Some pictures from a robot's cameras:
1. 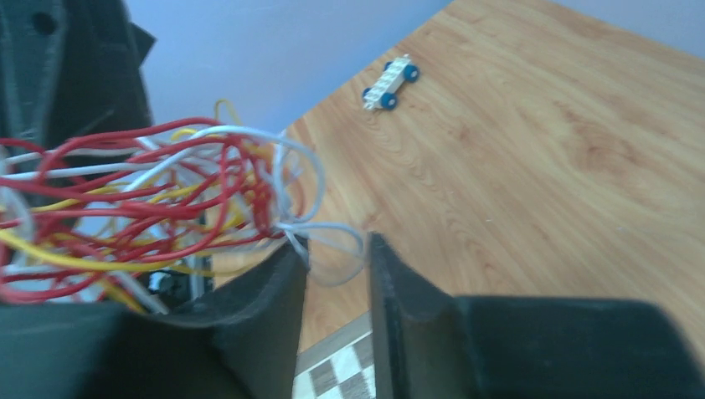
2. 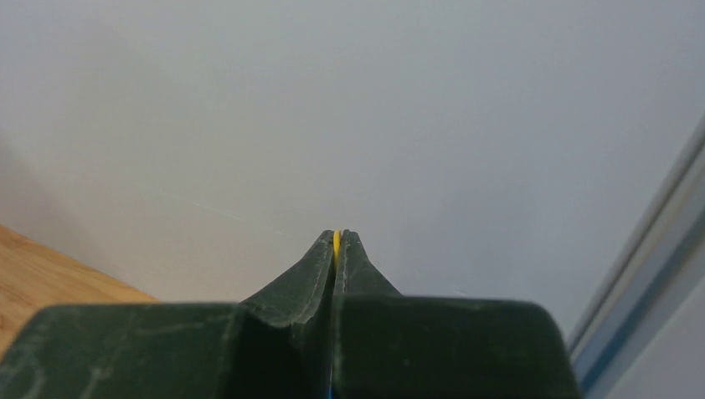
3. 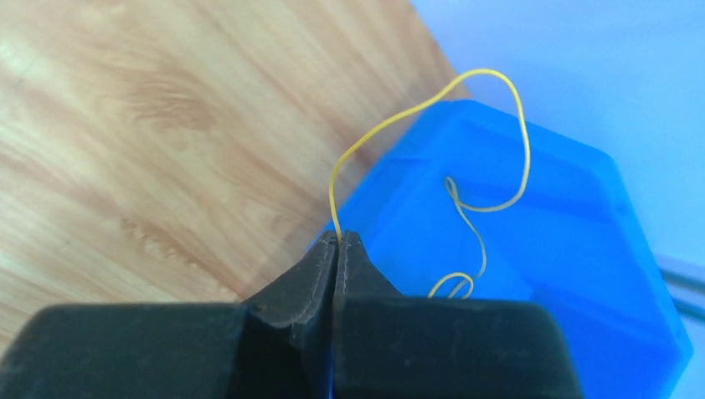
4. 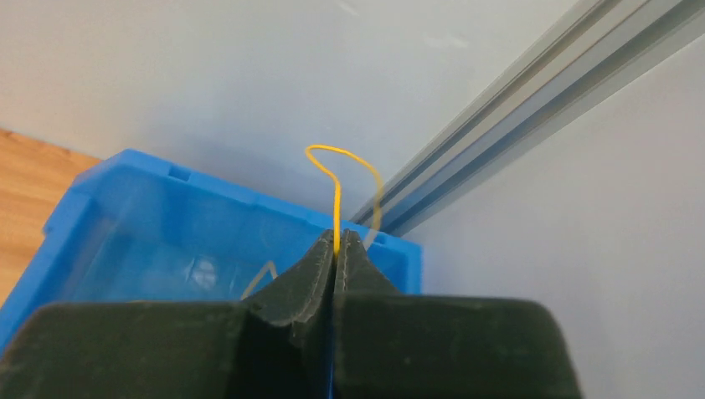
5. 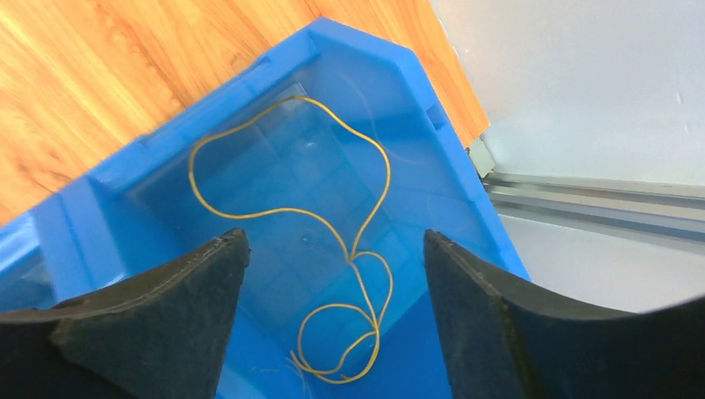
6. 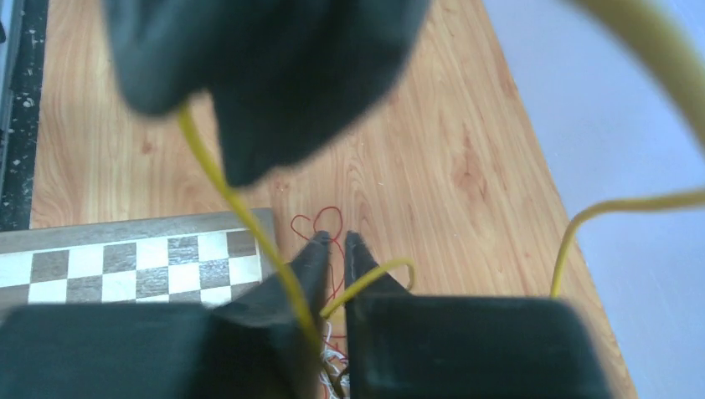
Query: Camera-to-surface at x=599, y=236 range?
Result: 514 millimetres.
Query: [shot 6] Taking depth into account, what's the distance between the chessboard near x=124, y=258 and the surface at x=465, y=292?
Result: 406 millimetres.
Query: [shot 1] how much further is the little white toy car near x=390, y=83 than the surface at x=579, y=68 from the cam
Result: 129 millimetres.
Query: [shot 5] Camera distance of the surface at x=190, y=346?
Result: 97 millimetres.
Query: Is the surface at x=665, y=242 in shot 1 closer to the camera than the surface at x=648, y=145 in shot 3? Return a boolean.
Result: False
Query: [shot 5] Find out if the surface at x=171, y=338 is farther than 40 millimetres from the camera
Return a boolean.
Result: True
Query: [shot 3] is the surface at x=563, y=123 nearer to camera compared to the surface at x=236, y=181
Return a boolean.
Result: False
